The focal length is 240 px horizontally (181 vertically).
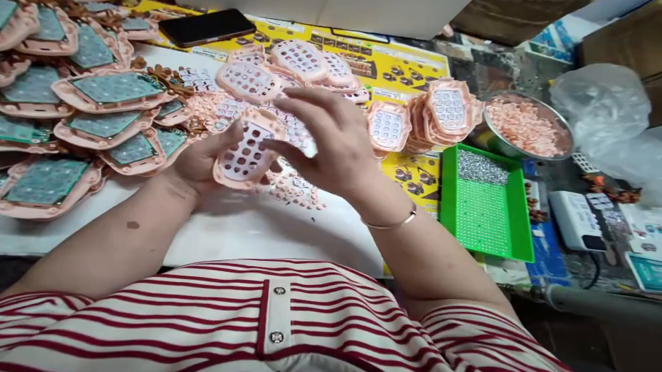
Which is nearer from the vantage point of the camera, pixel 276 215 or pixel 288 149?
pixel 288 149

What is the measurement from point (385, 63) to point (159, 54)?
45.2 cm

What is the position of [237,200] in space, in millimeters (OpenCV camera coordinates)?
(-132, 27, 314)

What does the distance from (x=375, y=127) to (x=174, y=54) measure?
14.88 inches

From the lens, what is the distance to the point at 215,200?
0.972 feet

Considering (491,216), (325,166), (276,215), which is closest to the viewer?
(325,166)

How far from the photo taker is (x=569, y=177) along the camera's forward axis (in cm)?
65.7

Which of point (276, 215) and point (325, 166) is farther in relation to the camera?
point (276, 215)

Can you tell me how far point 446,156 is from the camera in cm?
47.9

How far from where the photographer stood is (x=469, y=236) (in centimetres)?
44.3

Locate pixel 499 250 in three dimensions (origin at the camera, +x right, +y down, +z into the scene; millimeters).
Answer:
(277, 145, 460)

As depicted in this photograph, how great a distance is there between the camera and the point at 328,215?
36.1 cm

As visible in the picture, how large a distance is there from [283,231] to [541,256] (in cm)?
49.1

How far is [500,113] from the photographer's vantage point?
544 millimetres

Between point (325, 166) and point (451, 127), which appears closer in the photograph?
point (325, 166)

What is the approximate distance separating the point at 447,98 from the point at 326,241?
13.63 inches

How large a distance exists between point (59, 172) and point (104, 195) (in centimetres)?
5.8

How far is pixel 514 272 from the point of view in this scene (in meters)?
0.47

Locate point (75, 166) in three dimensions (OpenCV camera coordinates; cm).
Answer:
(-28.8, -2.9, 22.1)

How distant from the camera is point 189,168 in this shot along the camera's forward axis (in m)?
0.21

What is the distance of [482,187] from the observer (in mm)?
494

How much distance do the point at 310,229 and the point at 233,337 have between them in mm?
192

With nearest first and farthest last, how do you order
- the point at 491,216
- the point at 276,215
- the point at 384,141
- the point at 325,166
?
the point at 325,166
the point at 276,215
the point at 384,141
the point at 491,216
